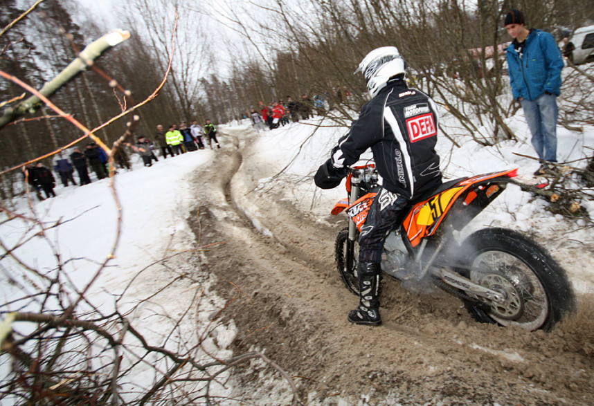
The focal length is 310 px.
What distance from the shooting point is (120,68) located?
59.2 ft

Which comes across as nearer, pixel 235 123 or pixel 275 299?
pixel 275 299

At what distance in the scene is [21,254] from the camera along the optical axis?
5.96 meters

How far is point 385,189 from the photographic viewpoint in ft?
9.15

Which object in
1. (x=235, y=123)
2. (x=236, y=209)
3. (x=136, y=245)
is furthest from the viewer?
(x=235, y=123)

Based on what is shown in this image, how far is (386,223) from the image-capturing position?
2.79 metres

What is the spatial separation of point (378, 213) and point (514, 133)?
4739 mm

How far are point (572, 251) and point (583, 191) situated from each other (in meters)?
0.97

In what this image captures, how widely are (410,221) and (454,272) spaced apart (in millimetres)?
571

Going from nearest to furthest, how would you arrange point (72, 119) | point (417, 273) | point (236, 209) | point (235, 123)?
1. point (72, 119)
2. point (417, 273)
3. point (236, 209)
4. point (235, 123)

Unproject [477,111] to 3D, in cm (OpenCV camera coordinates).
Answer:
(351, -178, 610)

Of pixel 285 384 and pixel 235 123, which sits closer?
pixel 285 384

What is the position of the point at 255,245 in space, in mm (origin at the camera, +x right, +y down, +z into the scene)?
(-672, 689, 5121)

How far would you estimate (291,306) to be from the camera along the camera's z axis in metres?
3.42

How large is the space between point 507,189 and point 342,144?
9.21 feet

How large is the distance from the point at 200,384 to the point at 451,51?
6.34 meters

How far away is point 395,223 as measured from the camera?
2816 mm

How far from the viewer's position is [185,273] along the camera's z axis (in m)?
4.42

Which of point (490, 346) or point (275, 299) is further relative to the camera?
point (275, 299)

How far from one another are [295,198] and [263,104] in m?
3.78

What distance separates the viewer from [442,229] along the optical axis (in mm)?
2688

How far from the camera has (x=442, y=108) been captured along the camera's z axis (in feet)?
26.4

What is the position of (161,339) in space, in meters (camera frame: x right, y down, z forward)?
(-1.36, 1.38, 3.16)
